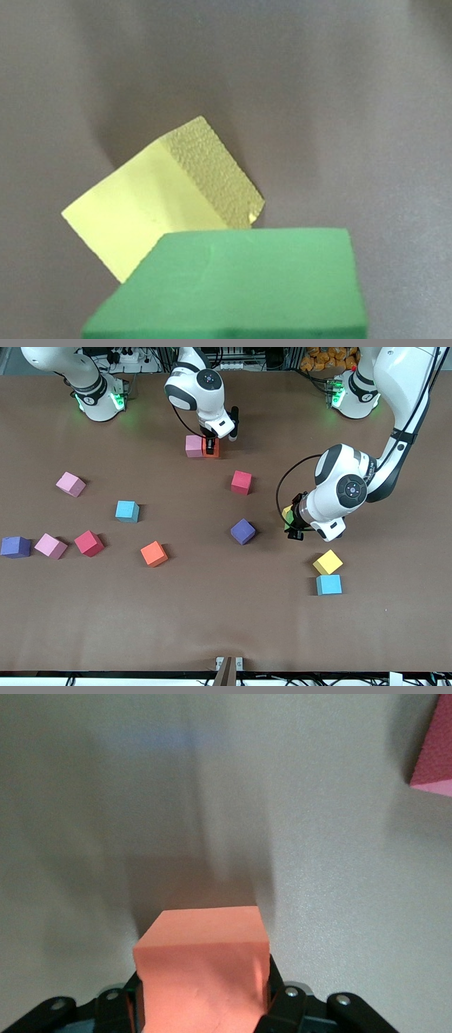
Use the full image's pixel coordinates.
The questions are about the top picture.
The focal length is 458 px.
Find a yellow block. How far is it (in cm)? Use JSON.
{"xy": [161, 209], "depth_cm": 20.0}
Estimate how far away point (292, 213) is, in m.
0.258
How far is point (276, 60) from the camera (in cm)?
23.0
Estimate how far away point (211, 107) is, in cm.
24.2
